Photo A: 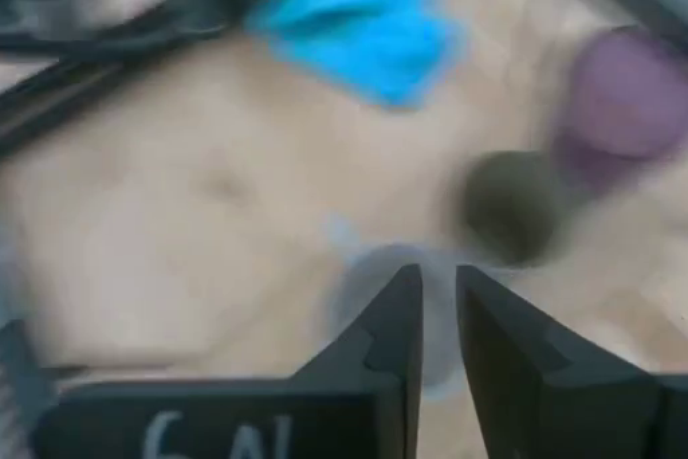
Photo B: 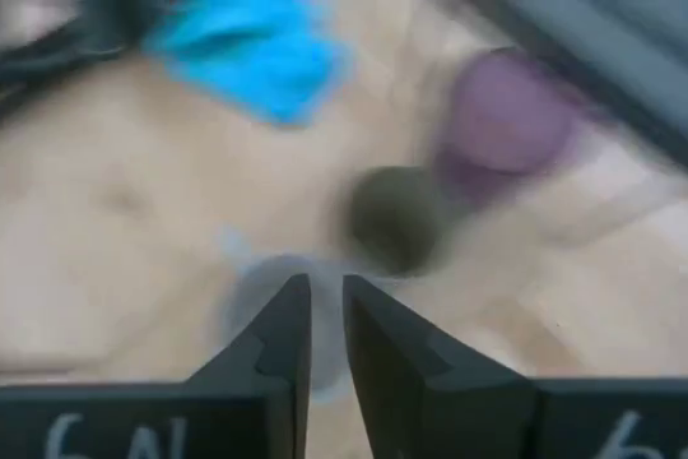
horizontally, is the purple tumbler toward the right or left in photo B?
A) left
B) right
B) right

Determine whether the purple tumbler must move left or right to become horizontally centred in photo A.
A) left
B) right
A) left

